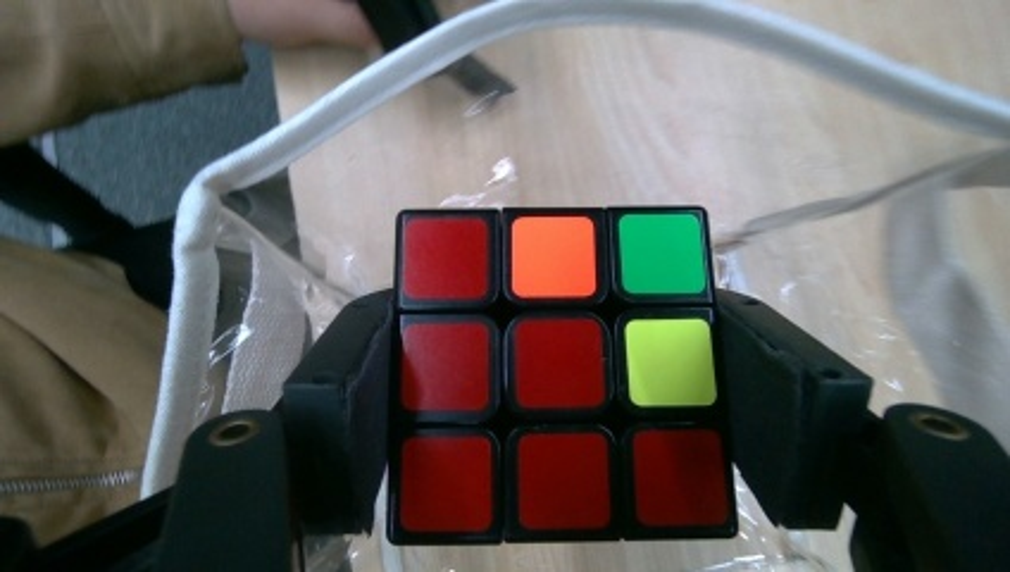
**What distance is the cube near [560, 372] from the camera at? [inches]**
Approximately 3.5 inches.

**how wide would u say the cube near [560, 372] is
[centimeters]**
Maybe 5.5 centimeters.

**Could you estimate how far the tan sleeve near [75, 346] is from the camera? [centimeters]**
29.8 centimeters or so.

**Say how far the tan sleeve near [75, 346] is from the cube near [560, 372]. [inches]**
They're about 13.2 inches apart.

